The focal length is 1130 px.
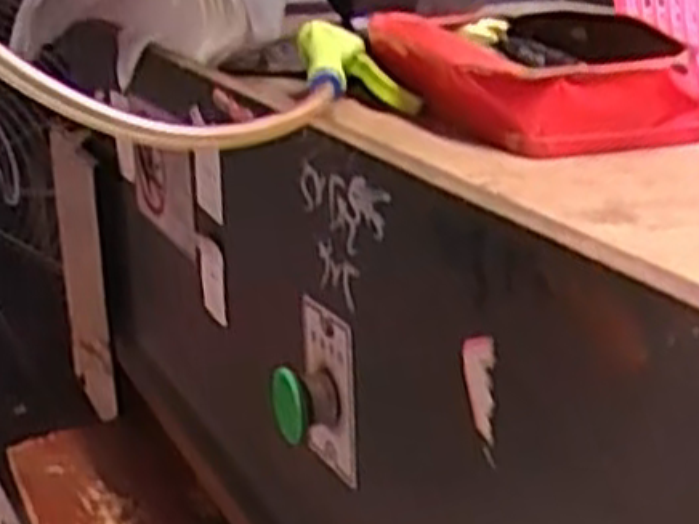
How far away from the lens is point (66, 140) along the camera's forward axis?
111.7 cm

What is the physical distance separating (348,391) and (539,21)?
0.336 meters

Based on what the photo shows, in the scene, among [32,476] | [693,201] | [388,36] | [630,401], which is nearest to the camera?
[630,401]

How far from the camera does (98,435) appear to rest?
3.304 feet

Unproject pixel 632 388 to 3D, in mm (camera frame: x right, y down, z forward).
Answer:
(93, 41, 368)

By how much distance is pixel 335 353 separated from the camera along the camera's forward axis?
1.937 feet

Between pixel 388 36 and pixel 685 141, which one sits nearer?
pixel 685 141

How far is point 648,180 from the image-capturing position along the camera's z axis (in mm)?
532

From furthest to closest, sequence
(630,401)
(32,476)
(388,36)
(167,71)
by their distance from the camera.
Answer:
(32,476)
(167,71)
(388,36)
(630,401)

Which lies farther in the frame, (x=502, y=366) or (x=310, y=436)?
(x=310, y=436)

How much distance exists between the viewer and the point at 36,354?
1.588 meters

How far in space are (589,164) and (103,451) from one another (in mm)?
578

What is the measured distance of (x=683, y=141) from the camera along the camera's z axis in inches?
24.03

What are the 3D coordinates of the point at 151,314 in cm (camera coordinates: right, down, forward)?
(-16.6, 4.4, 96.3)

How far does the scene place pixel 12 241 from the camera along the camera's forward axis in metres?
1.490

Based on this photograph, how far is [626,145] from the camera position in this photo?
59.5 centimetres

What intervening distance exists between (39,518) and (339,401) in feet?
1.213

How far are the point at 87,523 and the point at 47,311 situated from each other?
69.5cm

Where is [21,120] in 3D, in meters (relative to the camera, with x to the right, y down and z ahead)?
(-0.507, -0.219, 1.777)

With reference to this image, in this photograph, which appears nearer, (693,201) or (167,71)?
(693,201)

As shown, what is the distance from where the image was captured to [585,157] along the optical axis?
57.7 centimetres

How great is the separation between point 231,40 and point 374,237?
14.60 inches

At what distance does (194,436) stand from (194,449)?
0.035 ft
